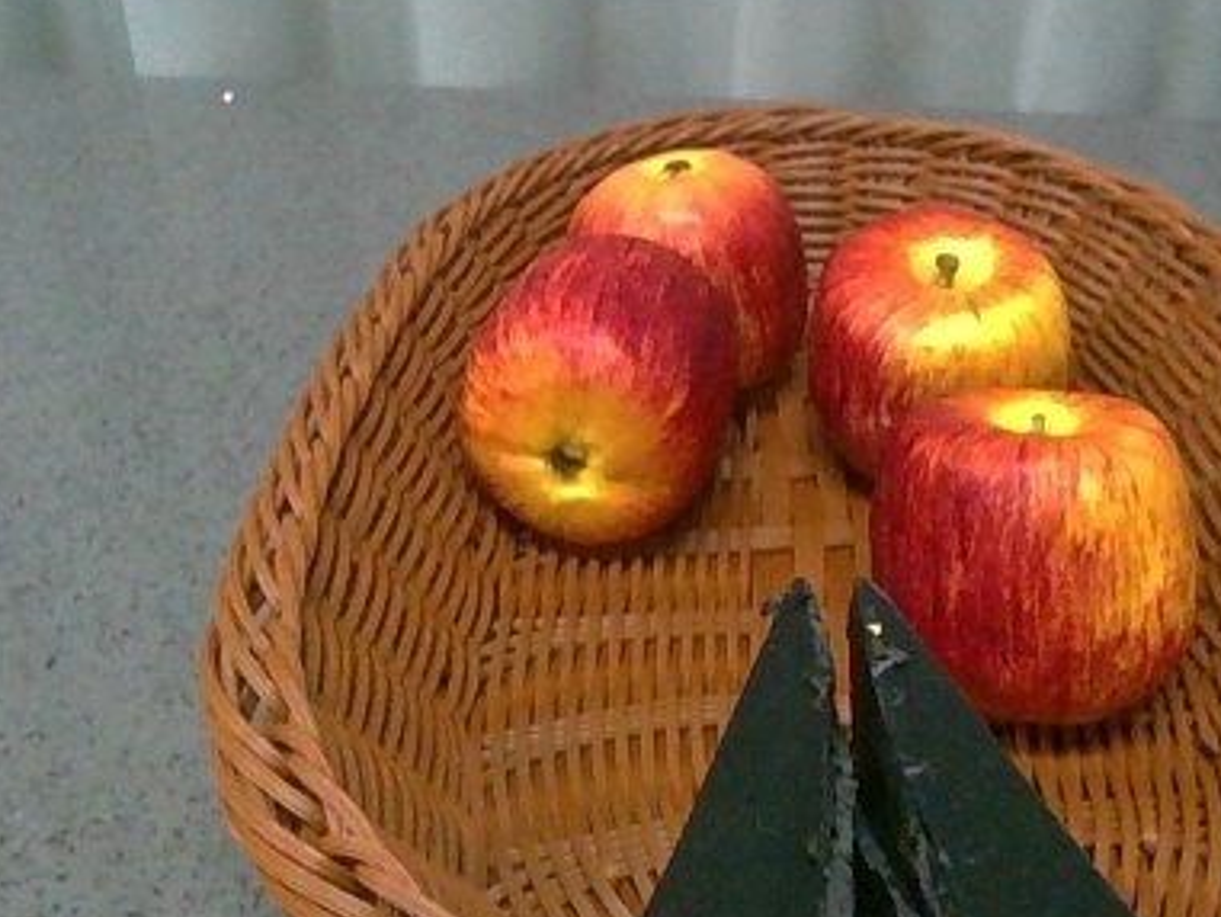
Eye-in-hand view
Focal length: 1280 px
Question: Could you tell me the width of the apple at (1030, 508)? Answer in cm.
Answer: For the apple at (1030, 508), the width is 6.3 centimeters.

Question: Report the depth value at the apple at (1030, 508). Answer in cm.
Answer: In this image, the depth of the apple at (1030, 508) is roughly 24.0 centimeters.

